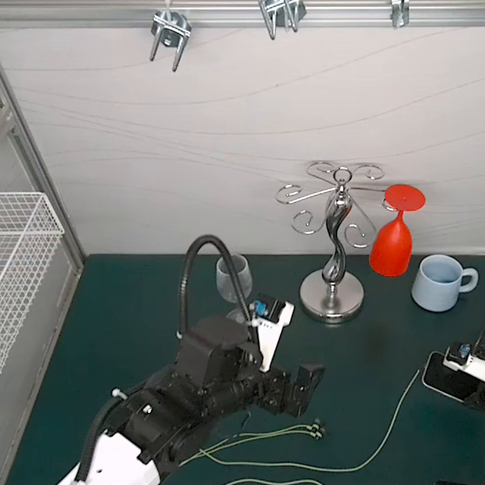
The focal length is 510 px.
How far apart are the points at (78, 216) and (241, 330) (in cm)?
77.4
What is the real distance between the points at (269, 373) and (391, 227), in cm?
46.4
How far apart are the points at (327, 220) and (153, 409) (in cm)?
56.1
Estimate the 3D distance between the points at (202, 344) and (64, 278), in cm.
84.7
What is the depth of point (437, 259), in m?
1.126
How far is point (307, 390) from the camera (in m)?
0.647
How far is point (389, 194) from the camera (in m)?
0.934
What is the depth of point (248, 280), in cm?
101.5
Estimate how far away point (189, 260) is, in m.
0.526
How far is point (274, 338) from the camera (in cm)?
64.4
